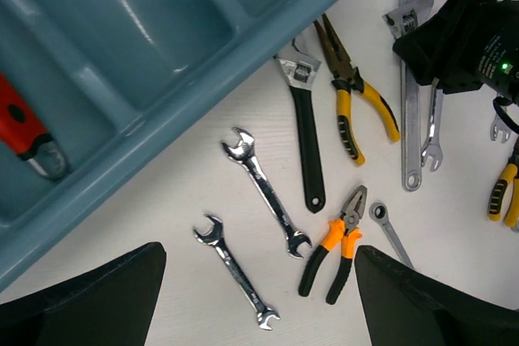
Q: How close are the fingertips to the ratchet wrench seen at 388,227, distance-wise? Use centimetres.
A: 31.4
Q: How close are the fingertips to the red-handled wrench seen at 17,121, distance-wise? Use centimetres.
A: 21.7
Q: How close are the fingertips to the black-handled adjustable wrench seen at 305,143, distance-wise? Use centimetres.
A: 23.4
